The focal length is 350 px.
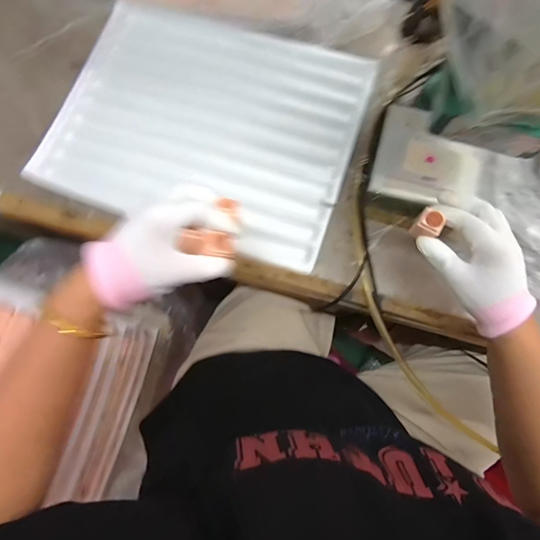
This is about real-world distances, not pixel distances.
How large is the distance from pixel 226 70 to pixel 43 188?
0.295 metres

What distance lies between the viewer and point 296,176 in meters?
0.474

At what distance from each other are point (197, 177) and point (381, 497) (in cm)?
40.4

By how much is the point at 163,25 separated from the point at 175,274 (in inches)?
15.75

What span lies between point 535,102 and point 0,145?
607 millimetres

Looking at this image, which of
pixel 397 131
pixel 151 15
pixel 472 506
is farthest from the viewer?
pixel 151 15

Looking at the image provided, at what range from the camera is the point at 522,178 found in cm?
45.2

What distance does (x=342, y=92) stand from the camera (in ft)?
1.592

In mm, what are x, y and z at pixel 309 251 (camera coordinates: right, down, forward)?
(49, -24, 444)

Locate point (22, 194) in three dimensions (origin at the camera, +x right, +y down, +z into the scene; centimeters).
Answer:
(-31.7, -9.7, 44.6)

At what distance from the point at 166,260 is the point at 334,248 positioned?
0.792ft

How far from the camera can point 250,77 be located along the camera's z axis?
19.53 inches

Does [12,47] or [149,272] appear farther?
[12,47]

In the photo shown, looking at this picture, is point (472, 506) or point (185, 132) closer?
point (472, 506)

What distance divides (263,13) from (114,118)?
251 millimetres

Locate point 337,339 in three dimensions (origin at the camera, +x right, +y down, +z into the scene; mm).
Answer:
(176, 180, 939)

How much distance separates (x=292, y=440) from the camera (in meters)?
0.255

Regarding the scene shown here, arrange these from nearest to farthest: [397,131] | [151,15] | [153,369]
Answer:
[397,131] < [151,15] < [153,369]

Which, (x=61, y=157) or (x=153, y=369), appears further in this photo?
(x=153, y=369)

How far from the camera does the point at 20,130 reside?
0.482 metres

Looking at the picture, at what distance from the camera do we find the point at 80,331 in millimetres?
268

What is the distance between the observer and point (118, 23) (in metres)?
0.483

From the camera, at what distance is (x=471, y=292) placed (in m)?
0.339
